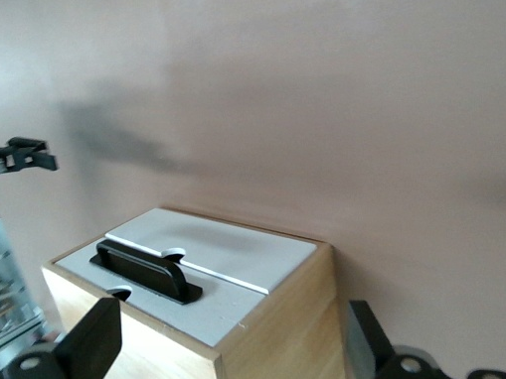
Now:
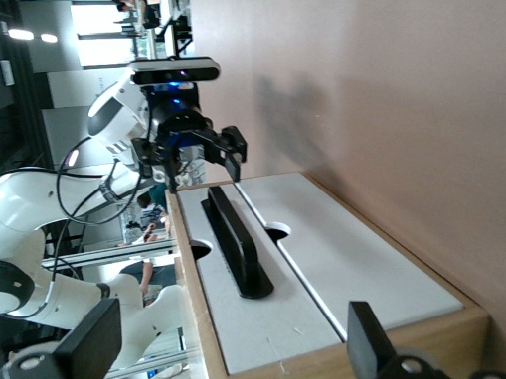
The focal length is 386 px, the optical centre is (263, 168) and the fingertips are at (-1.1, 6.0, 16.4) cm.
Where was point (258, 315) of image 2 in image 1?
[204, 308]
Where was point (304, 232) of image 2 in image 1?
[195, 246]
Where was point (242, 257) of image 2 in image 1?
[171, 277]
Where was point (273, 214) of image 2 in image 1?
[162, 244]
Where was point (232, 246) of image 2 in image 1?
[153, 275]
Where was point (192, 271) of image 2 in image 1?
[129, 309]
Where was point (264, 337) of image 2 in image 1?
[218, 317]
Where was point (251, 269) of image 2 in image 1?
[180, 282]
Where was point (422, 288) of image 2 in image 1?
[291, 247]
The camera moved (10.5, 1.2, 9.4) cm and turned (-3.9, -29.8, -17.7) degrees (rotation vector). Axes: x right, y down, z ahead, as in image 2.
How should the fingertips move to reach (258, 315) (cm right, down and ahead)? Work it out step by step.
Match in image 1: (204, 308)
Lens distortion: small
Corrected for the turn = (204, 308) rotated by (3.9, 29.8, 17.7) degrees = (370, 290)
Shift in x = 370 − 258 = 112 px
Pixels from centre = 370 − 263 = 107 px
Depth = (focal length × move right − pixels from centre × move ahead) / shift = (386 × 10.5 − 107 × 9.4) / 112 = (4053 − 1005.8) / 112 = 3047.2 / 112 = 27.2 cm
Right of the camera = (x − centre x) × depth / focal length = (258 − 263) × 27.2 / 386 = -0.4 cm
Down from the camera = (y − centre y) × depth / focal length = (315 − 168) × 27.2 / 386 = 10.4 cm
From the fingertips = (right, down, depth) − fingertips = (-0.4, 10.4, 27.2) − (-1.1, 6.0, 16.4) = (0.7, 4.4, 10.8) cm
Between the fingers? no
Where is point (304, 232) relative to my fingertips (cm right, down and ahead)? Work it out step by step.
Match in image 1: (195, 246)
Lens distortion: small
Corrected for the turn = (195, 246) rotated by (3.9, 29.8, 17.7) degrees = (381, 228)
Shift in x = 381 − 304 = 77 px
Pixels from centre = 381 − 263 = 118 px
Depth = (focal length × move right − pixels from centre × move ahead) / shift = (386 × 10.5 − 118 × 9.4) / 77 = (4053 − 1109.2) / 77 = 2943.8 / 77 = 38.2 cm
Right of the camera = (x − centre x) × depth / focal length = (304 − 263) × 38.2 / 386 = 4.1 cm
Down from the camera = (y − centre y) × depth / focal length = (232 − 168) × 38.2 / 386 = 6.3 cm
From the fingertips = (right, down, depth) − fingertips = (4.1, 6.3, 38.2) − (-1.1, 6.0, 16.4) = (5.2, 0.3, 21.8) cm
Between the fingers? no
